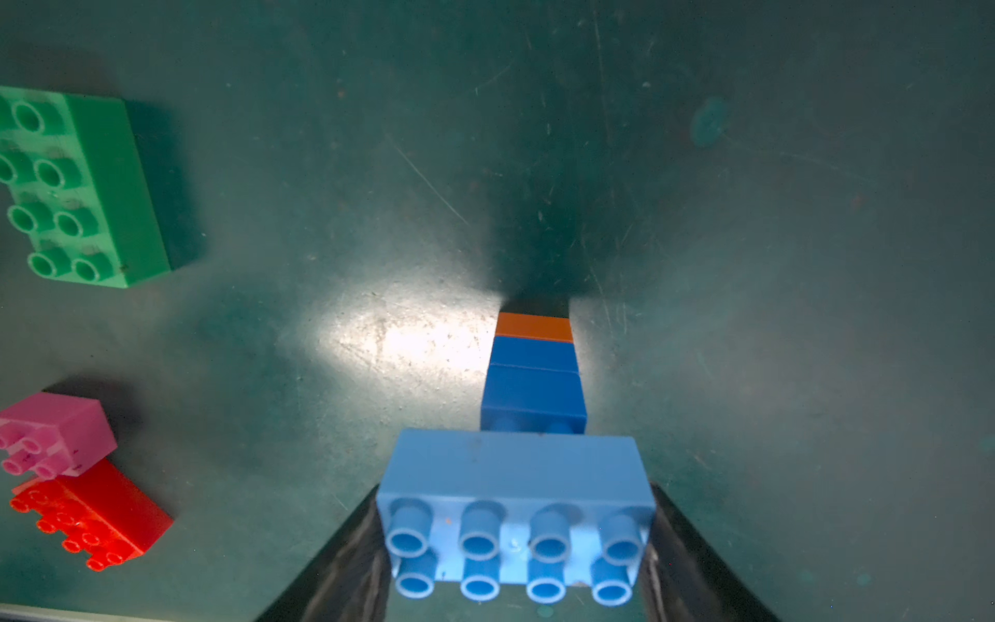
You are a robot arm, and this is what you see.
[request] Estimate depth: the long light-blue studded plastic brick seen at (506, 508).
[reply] Around 8 centimeters
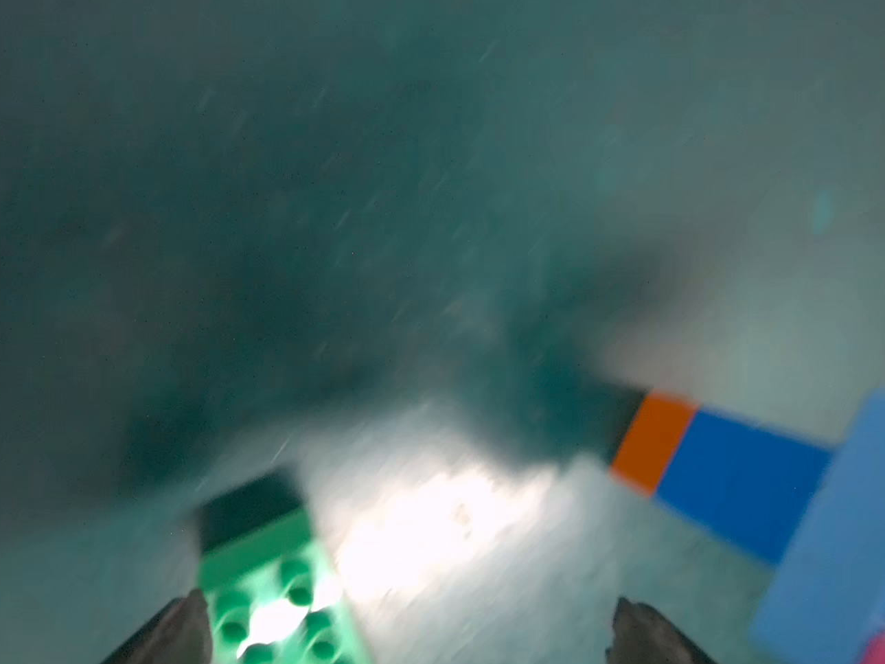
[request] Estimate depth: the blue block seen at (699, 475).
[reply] Around 13 centimeters
